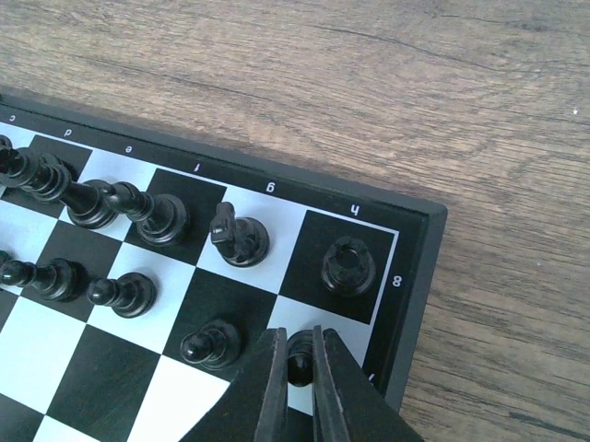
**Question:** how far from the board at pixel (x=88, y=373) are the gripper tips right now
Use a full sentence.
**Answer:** Measured at the fingertips, my distance to the board at pixel (x=88, y=373) is 3.1 inches.

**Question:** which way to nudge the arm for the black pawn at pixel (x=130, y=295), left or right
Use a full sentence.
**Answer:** To grasp the black pawn at pixel (x=130, y=295), the jaws have to slide left.

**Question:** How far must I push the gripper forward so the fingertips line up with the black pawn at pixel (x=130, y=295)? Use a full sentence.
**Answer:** To be level with the black pawn at pixel (x=130, y=295), the gripper must still advance 1.0 inches.

